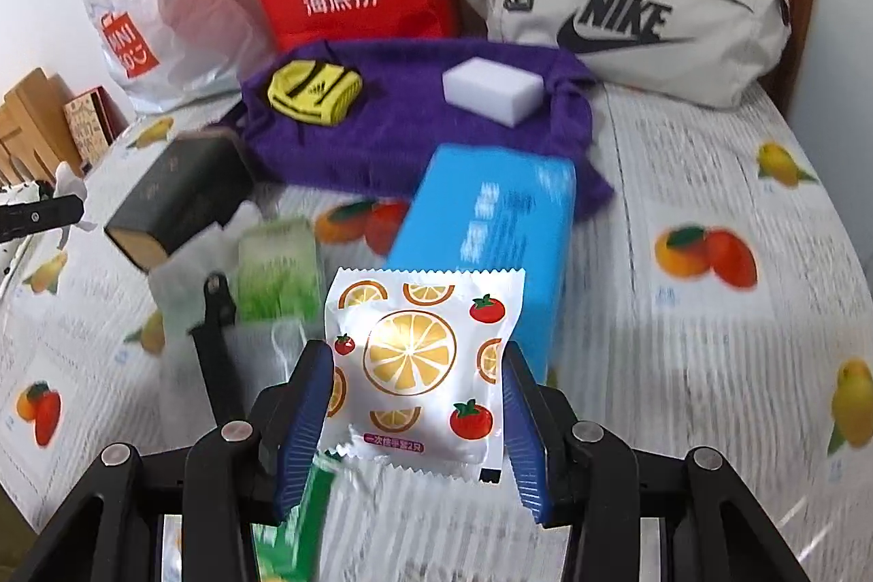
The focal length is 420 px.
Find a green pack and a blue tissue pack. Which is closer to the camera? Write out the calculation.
Green pack: pixel (288, 551), depth ~ 16.3 cm
Blue tissue pack: pixel (488, 207), depth ~ 21.6 cm
Compare the depths: 16.3 < 21.6
Answer: green pack
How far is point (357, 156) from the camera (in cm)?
30.1
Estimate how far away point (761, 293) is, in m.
0.207
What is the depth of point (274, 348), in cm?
22.6
